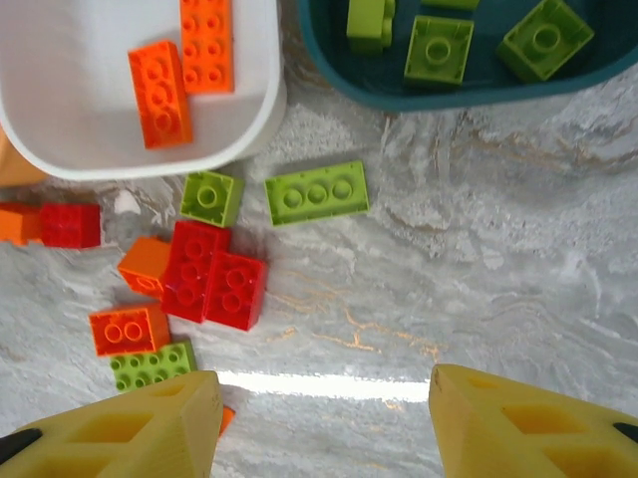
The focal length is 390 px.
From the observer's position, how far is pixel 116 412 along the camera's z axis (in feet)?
0.233

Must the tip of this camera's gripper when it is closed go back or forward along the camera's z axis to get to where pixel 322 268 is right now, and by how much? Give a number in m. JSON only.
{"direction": "forward", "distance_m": 0.169}

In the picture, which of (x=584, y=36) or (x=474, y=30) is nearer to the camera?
(x=584, y=36)

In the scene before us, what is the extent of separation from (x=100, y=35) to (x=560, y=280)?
0.344 m

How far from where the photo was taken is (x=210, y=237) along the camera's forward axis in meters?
0.253

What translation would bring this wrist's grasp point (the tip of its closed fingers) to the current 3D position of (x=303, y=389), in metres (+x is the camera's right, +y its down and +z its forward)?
(-0.013, 0.071, 0.181)

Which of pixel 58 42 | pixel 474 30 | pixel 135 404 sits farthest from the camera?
pixel 58 42

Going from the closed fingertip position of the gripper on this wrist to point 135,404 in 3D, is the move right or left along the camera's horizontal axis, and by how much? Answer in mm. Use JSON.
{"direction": "left", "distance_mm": 36}

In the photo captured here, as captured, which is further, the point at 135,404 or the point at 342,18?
the point at 342,18

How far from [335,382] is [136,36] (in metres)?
0.275

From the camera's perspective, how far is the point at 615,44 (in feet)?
0.596

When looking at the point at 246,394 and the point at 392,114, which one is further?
the point at 246,394

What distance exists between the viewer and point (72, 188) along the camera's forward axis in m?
0.290

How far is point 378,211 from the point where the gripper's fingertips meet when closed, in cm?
17.1

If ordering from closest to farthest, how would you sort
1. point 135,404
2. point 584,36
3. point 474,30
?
point 135,404 < point 584,36 < point 474,30

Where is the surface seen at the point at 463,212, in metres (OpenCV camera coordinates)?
(0.089, -0.017, 0.243)

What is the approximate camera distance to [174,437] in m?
0.067

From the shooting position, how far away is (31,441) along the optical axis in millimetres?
61

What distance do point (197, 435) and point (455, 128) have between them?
0.220 metres

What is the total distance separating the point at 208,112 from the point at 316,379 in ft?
0.650

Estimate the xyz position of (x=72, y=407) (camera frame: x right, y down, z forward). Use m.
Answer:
(-0.201, 0.137, 0.312)

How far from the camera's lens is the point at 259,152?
26.1 centimetres

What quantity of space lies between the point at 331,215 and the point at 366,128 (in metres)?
0.060

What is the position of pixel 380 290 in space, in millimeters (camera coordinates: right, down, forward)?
(40, 34, 257)

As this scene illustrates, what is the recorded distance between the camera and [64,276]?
0.300 metres

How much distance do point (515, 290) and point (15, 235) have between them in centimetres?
33.6

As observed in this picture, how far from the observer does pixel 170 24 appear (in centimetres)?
25.9
